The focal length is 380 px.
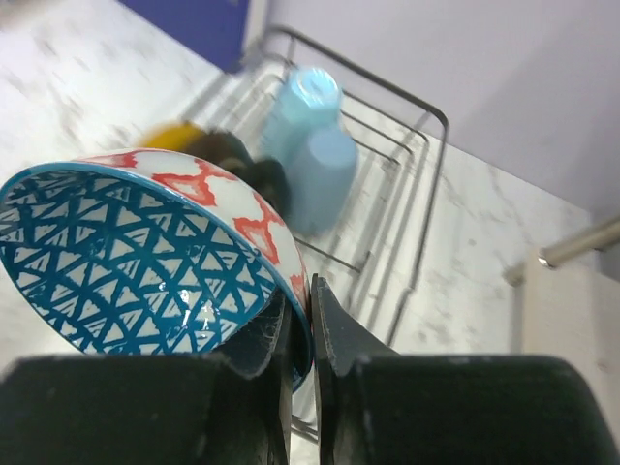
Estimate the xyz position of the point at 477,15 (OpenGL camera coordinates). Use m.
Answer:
(0.210, 0.271, -0.467)

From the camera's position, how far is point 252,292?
17.5cm

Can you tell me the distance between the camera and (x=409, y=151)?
590mm

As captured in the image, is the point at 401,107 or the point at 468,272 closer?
the point at 468,272

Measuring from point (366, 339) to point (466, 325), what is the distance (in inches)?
17.14

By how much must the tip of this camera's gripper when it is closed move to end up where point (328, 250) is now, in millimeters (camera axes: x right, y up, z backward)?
(27, 0, -317)

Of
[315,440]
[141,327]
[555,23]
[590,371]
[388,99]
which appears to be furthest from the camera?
[388,99]

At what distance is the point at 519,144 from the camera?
591 millimetres

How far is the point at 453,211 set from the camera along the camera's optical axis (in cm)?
55.8

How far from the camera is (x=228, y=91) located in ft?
1.80

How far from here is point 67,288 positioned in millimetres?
157

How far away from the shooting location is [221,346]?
84mm

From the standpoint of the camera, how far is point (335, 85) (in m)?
0.41

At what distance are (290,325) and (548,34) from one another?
21.25 inches

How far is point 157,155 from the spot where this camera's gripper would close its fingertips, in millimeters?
71

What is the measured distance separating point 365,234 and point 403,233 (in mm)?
57

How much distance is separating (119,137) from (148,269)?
35.2 centimetres

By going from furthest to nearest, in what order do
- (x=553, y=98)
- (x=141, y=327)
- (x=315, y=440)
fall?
(x=553, y=98) → (x=315, y=440) → (x=141, y=327)

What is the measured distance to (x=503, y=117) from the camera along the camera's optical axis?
565 mm

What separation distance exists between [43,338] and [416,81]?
56.0 centimetres

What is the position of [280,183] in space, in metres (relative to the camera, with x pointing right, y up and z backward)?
(-0.027, 0.049, -0.372)

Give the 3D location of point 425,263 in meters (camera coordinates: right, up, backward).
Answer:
(0.154, -0.040, -0.497)

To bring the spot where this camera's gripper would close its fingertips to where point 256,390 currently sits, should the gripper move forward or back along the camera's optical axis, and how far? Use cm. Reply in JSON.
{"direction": "back", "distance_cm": 10.3}

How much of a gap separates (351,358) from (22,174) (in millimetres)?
106

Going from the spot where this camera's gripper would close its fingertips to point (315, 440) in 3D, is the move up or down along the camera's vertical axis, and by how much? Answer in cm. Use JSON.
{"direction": "down", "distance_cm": 17.7}

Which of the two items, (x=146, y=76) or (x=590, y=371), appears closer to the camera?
(x=590, y=371)
